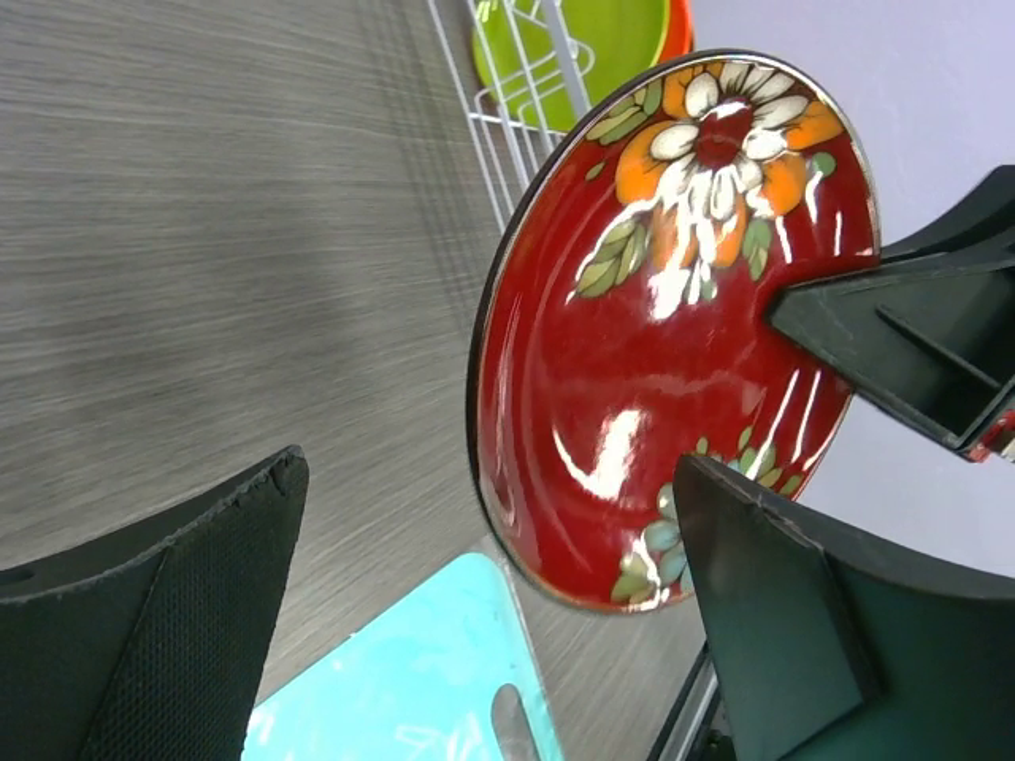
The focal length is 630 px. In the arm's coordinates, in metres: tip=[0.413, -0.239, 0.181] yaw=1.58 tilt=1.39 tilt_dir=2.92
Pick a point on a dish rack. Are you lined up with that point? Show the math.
Dish rack: at (513, 149)
Going straight down, the gripper lands at: (495, 460)
Offset right in the picture: about 0.199 m
Offset up in the picture: about 0.334 m
Picture right, in the arm's axes = (cos(yaw), sin(yaw)) = (cos(1.58), sin(1.58)) = (-0.009, 1.000)
Picture up, in the arm's axes = (-sin(yaw), cos(yaw)) = (-1.000, -0.009)
Move = offset right * picture right + offset up * picture up = 0.199 * (-0.009, 1.000) + 0.334 * (-1.000, -0.009) = (-0.336, 0.196) m
Target = tip + move = (0.413, -0.239) + (-0.336, 0.196) = (0.077, -0.043) m
Distance to move = sqrt((-0.336)^2 + 0.196^2) = 0.389 m
Lined up (within 0.02 m)? 0.389 >= 0.02, so no
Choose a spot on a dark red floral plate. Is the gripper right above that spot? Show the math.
Dark red floral plate: at (709, 189)
Going straight down, the gripper lands at: (495, 460)
Offset right in the picture: about 0.027 m
Offset up in the picture: about 0.072 m
Picture right, in the arm's axes = (cos(yaw), sin(yaw)) = (cos(1.58), sin(1.58)) = (-0.009, 1.000)
Picture up, in the arm's axes = (-sin(yaw), cos(yaw)) = (-1.000, -0.009)
Move = offset right * picture right + offset up * picture up = 0.027 * (-0.009, 1.000) + 0.072 * (-1.000, -0.009) = (-0.072, 0.026) m
Target = tip + move = (0.413, -0.239) + (-0.072, 0.026) = (0.341, -0.213) m
Distance to move = sqrt((-0.072)^2 + 0.026^2) = 0.077 m
Lined up (within 0.02 m)? 0.077 >= 0.02, so no
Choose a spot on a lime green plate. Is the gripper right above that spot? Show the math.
Lime green plate: at (622, 30)
Going straight down, the gripper lands at: (495, 460)
Offset right in the picture: about 0.188 m
Offset up in the picture: about 0.374 m
Picture right, in the arm's axes = (cos(yaw), sin(yaw)) = (cos(1.58), sin(1.58)) = (-0.009, 1.000)
Picture up, in the arm's axes = (-sin(yaw), cos(yaw)) = (-1.000, -0.009)
Move = offset right * picture right + offset up * picture up = 0.188 * (-0.009, 1.000) + 0.374 * (-1.000, -0.009) = (-0.376, 0.185) m
Target = tip + move = (0.413, -0.239) + (-0.376, 0.185) = (0.037, -0.054) m
Distance to move = sqrt((-0.376)^2 + 0.185^2) = 0.419 m
Lined up (within 0.02 m)? 0.419 >= 0.02, so no
